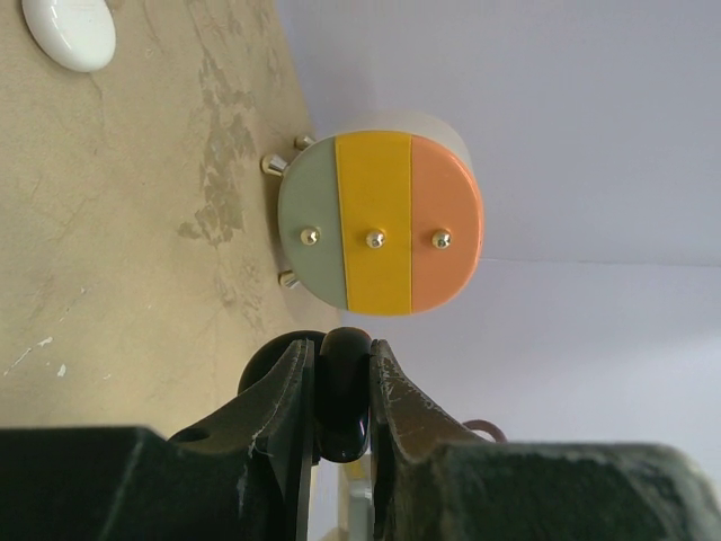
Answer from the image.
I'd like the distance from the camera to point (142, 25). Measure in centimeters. 30.5 centimeters.
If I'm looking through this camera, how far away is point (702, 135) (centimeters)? 64.8 centimeters.
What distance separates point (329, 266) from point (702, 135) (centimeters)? 59.4 centimeters.
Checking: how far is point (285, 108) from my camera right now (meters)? 0.573 meters.
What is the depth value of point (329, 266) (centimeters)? 53.2 centimeters.
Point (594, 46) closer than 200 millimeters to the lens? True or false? False.
